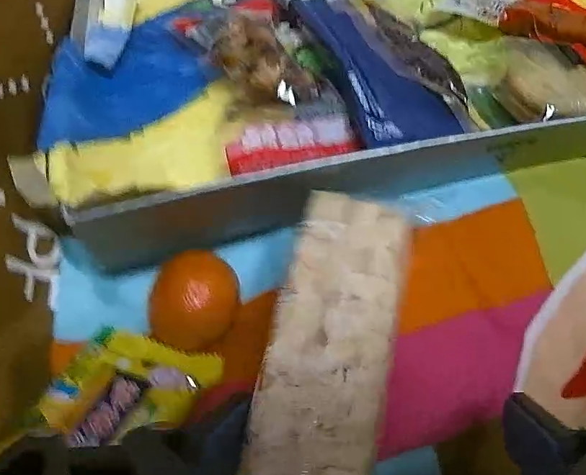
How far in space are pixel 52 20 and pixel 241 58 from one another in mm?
107

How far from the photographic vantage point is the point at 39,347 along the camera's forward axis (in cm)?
19.1

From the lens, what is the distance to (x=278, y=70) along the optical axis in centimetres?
22.8

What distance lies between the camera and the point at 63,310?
20.3cm

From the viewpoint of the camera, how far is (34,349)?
0.189 metres

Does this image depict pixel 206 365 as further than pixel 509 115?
No

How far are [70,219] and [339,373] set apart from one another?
0.107 m

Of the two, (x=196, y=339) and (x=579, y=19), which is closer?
(x=196, y=339)

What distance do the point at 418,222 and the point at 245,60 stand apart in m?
0.108

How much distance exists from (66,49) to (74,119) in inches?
1.88

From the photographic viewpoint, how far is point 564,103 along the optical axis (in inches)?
8.49

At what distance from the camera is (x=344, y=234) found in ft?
0.485

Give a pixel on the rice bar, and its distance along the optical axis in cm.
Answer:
(327, 374), 13.2 cm

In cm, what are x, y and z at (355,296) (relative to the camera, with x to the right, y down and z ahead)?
(1.6, 1.5, 14.0)

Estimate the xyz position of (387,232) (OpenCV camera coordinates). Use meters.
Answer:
(0.026, -0.002, 0.146)

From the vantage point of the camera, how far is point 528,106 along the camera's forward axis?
0.722 ft

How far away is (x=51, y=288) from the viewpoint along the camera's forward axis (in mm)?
205

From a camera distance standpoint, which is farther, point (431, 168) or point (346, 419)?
point (431, 168)
